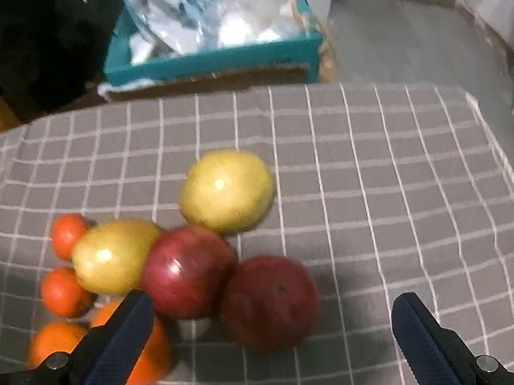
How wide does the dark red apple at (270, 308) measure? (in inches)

roughly 2.6 in

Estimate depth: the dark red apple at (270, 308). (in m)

roughly 0.198 m

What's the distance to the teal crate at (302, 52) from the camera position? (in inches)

roughly 18.1 in

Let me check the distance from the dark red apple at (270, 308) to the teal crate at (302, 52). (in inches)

roughly 16.1 in

